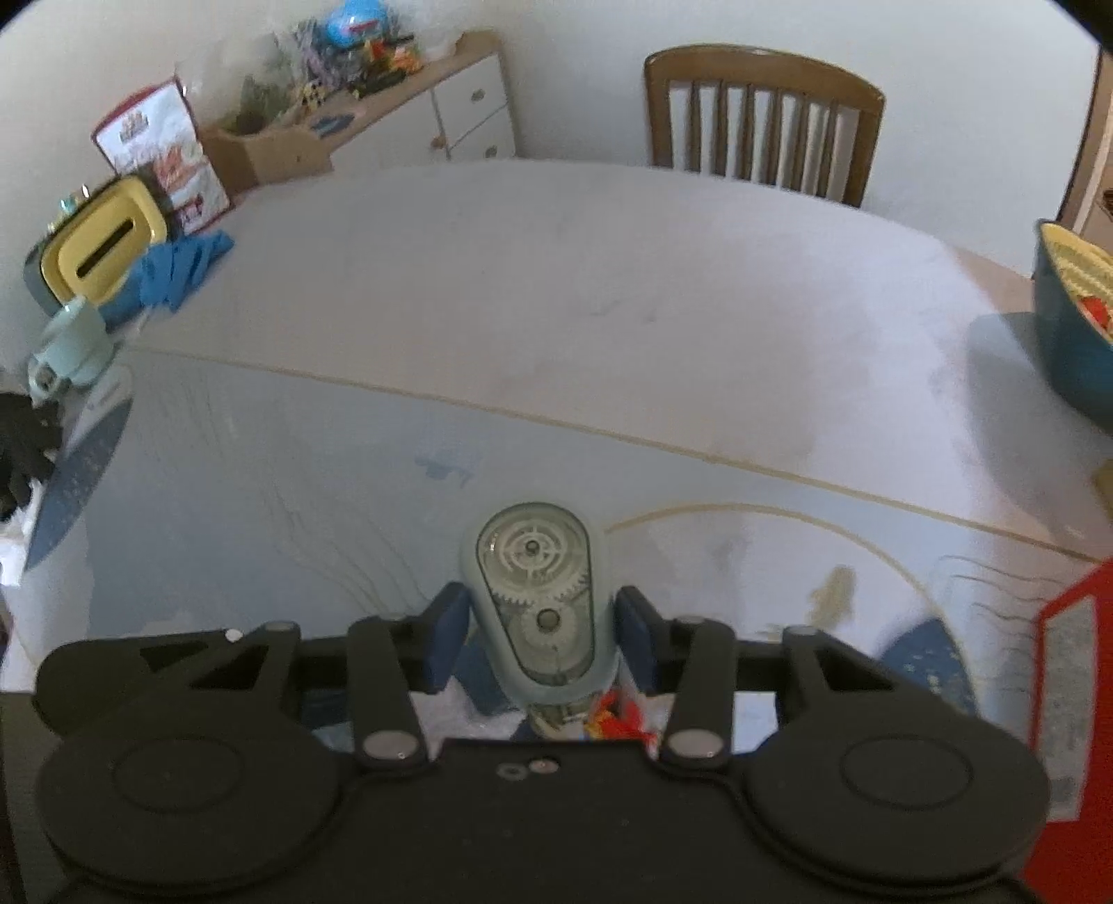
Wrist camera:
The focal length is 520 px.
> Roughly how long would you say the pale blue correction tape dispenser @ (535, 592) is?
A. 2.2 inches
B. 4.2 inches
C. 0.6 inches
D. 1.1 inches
A
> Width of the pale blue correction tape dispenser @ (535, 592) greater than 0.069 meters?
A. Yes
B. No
B
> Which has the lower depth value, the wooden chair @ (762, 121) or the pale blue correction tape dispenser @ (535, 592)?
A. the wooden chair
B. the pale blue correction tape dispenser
B
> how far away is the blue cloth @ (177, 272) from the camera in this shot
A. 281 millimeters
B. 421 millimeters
B
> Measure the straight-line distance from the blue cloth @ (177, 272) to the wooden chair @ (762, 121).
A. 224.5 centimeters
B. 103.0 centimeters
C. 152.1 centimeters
B
